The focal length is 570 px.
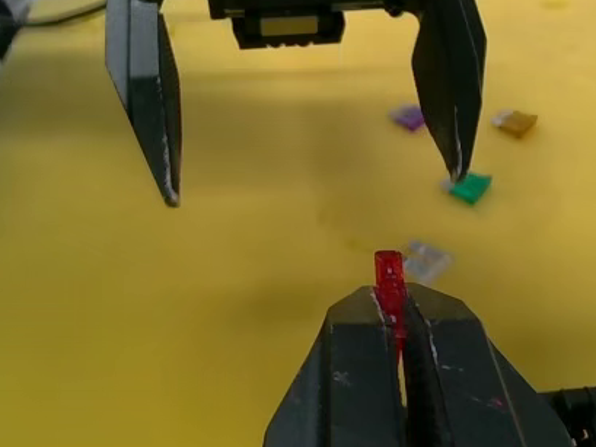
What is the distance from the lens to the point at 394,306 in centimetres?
9.1

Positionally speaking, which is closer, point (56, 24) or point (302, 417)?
point (302, 417)

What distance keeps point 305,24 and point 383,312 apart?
0.418ft

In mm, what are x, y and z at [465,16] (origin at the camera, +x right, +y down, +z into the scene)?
(47, -58, 161)

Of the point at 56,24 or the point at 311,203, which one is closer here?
the point at 311,203

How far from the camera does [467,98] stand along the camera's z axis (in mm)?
154

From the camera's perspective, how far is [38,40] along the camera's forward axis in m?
0.339

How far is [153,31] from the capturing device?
0.497 ft

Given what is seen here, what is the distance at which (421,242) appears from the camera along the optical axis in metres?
0.210

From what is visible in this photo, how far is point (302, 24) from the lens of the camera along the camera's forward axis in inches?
7.33

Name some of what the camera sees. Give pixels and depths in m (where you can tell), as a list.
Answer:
- green fuse (465, 187)
- grey fuse (424, 261): 0.203 m
- brown-yellow fuse (513, 124): 0.264 m
- purple fuse (410, 118)

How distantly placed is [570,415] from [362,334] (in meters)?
0.102

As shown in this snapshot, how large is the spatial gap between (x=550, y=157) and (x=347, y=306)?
0.199 m

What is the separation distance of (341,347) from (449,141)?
0.103 metres

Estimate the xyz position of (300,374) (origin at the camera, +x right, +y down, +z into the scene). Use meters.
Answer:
(0.000, 0.020, 0.074)

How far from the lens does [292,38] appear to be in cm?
19.0

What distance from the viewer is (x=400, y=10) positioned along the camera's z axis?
0.626ft

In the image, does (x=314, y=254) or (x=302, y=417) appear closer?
(x=302, y=417)
